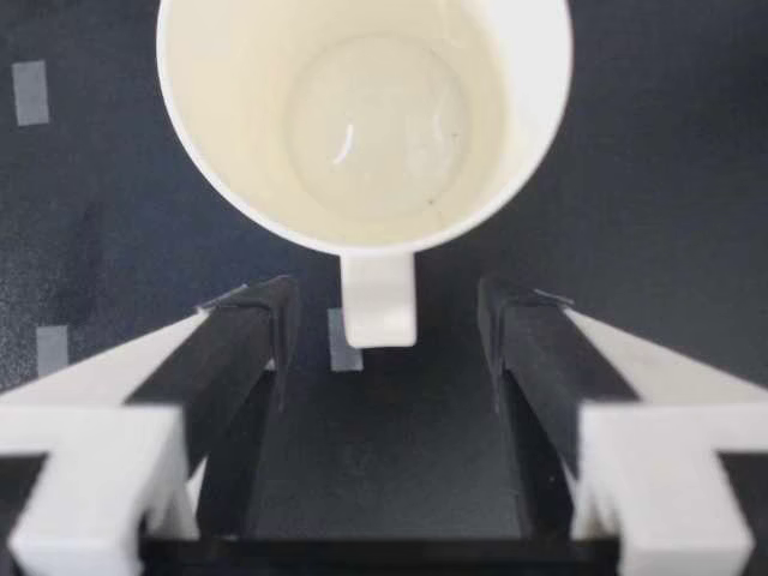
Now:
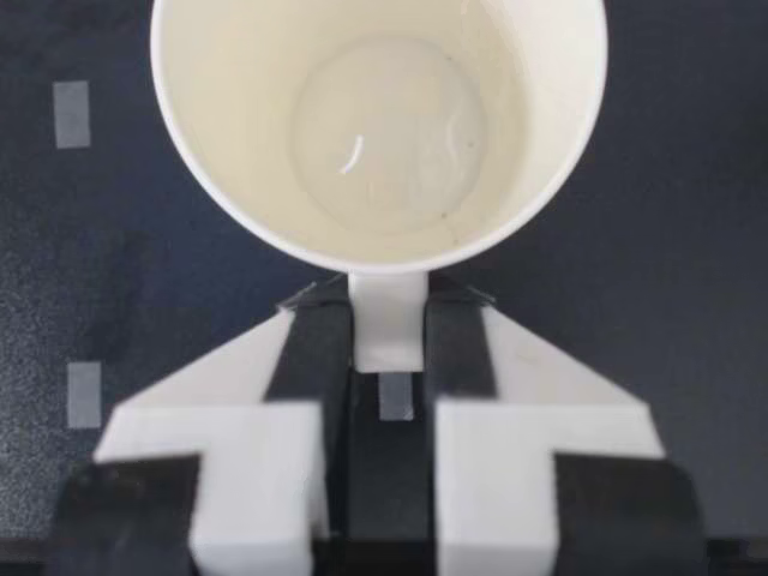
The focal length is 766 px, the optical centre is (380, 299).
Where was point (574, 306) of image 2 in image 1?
[509, 260]
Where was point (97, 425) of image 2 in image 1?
hidden
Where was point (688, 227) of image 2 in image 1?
[614, 182]
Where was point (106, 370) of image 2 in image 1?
[72, 333]
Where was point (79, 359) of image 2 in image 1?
[47, 323]
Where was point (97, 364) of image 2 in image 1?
[64, 327]
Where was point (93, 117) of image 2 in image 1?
[51, 95]
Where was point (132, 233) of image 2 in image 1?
[92, 204]
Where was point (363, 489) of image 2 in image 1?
[317, 437]
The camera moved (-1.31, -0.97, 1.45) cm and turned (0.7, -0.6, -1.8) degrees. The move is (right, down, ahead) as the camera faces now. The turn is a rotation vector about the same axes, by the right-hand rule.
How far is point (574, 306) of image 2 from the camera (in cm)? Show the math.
Match in image 1: (509, 260)
Lens distortion: small
Corrected for the turn = (509, 260) rotated by (-0.7, 0.6, 1.8) degrees = (518, 274)
Shift in x = 518 − 574 = -56 px
Pixels from centre = 518 − 380 = 138 px
Depth = (focal length × move right − pixels from centre × move ahead) / shift = (766 × (-1.31) − 138 × 1.45) / (-56) = (-1003.46 − 200.1) / (-56) = -1203.56 / (-56) = 21.5 cm
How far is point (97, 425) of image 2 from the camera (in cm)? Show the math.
Match in image 1: hidden, so can't triangulate
Depth by eye ≈ 21.9 cm
